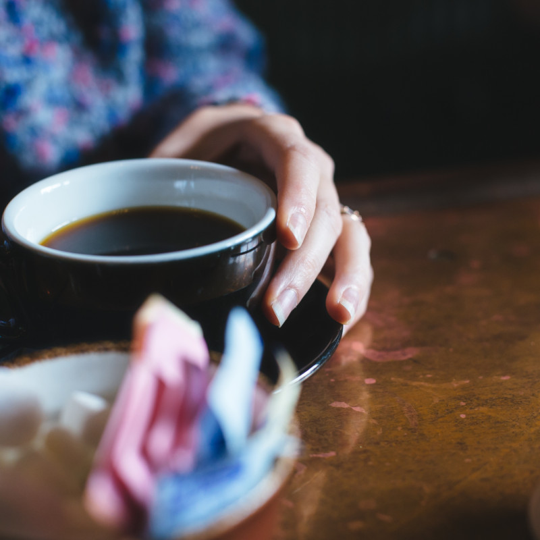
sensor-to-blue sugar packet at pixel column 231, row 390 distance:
0.21 m
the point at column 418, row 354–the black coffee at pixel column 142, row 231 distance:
0.13 m
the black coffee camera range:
0.34 m
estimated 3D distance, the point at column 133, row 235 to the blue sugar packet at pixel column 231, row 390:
0.15 m
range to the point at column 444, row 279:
0.42 m
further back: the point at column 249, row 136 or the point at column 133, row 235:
the point at column 249, row 136
